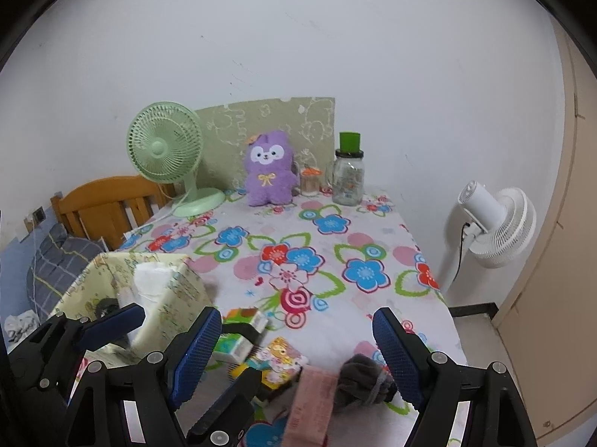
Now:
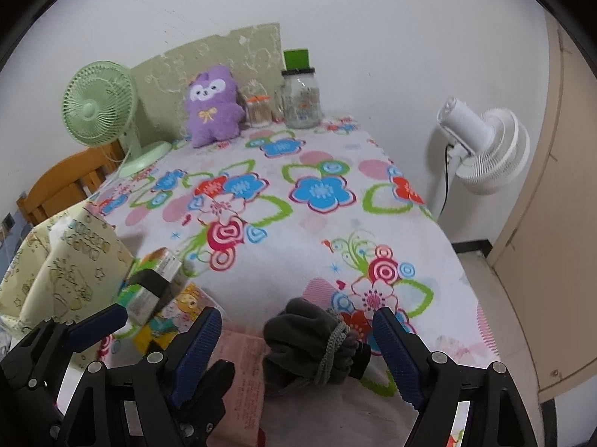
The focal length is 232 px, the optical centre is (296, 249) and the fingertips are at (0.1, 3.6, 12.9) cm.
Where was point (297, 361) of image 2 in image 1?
[358, 390]
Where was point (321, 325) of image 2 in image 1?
[373, 370]
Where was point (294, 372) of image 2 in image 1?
[356, 396]
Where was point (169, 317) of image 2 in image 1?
[264, 360]
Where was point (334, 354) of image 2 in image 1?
[379, 386]
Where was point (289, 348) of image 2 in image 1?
[355, 382]
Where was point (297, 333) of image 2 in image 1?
[360, 374]
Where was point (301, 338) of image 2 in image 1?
[362, 377]
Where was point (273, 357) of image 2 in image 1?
[344, 387]
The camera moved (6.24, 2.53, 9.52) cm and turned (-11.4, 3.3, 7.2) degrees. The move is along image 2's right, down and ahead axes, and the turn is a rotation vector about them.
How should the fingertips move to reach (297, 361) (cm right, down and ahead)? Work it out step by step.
Match in image 1: (358, 390)
Lens distortion: too large to triangulate
Estimated depth: about 12.0 cm
Right of the camera: about 0.1 cm
Down from the camera: about 6.3 cm
Offset = (right, down, depth) - fingertips = (0.1, 6.3, 12.0) - (0.1, 3.6, 12.9) = (0.0, 2.7, -0.9) cm
Between the fingers? no
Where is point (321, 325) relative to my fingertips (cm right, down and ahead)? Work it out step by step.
Match in image 1: (373, 370)
Lens distortion: too large to triangulate
Estimated depth: about 12.3 cm
Right of the camera: about 1.4 cm
Down from the camera: about 4.2 cm
Offset = (right, down, depth) - fingertips = (1.4, 4.2, 12.3) - (0.1, 3.6, 12.9) = (1.3, 0.6, -0.6) cm
Between the fingers? yes
